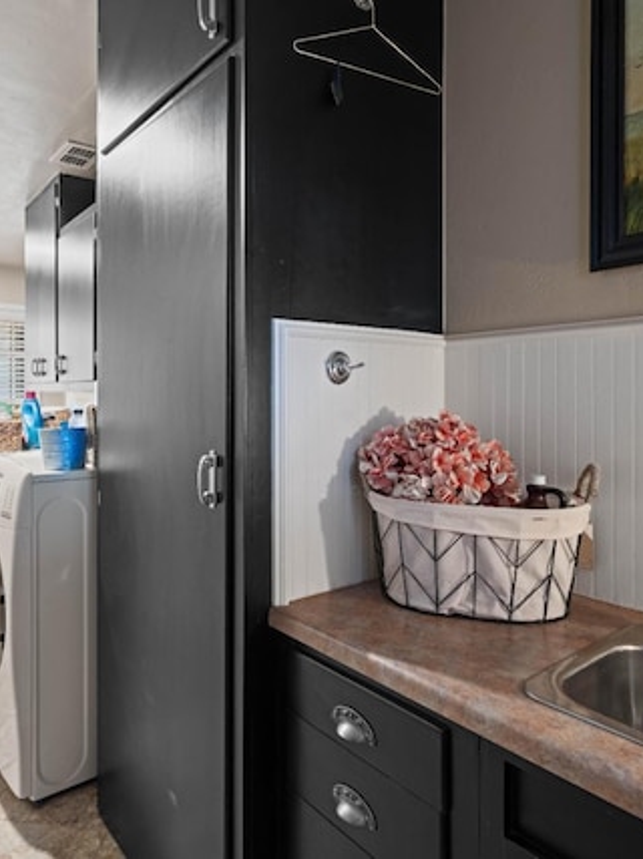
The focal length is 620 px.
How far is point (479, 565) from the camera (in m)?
1.104
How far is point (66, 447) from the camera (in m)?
1.919
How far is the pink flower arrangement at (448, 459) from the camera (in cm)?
118.5
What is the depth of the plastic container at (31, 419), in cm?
269.9
